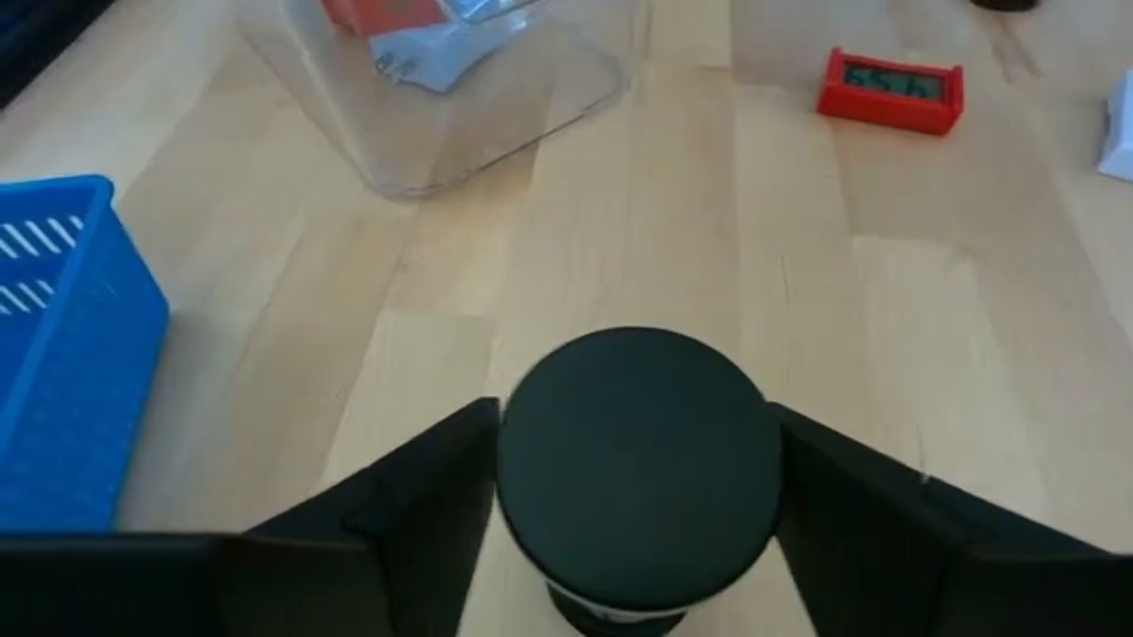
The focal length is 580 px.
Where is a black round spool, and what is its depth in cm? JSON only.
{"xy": [639, 476], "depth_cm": 8.7}
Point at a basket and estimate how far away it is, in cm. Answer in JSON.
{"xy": [84, 308], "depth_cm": 17.0}
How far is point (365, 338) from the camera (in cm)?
22.0
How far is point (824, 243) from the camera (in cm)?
23.9
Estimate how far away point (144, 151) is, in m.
0.283
